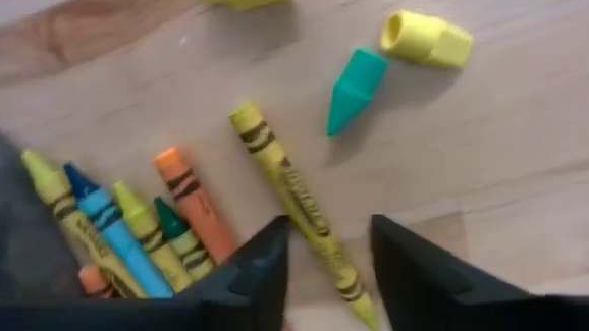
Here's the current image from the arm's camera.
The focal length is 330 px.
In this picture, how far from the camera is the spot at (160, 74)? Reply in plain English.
Roughly 94 millimeters.
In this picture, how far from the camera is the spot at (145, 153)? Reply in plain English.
Roughly 102 millimeters.
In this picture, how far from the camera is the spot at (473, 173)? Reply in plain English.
Roughly 100 millimeters.
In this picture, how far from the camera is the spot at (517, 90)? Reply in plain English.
Roughly 91 millimeters.
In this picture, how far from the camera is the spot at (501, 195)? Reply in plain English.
Roughly 102 millimeters.
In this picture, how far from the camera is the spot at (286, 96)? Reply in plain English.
Roughly 95 millimeters.
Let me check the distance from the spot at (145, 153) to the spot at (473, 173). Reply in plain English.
Looks like 101 millimeters.
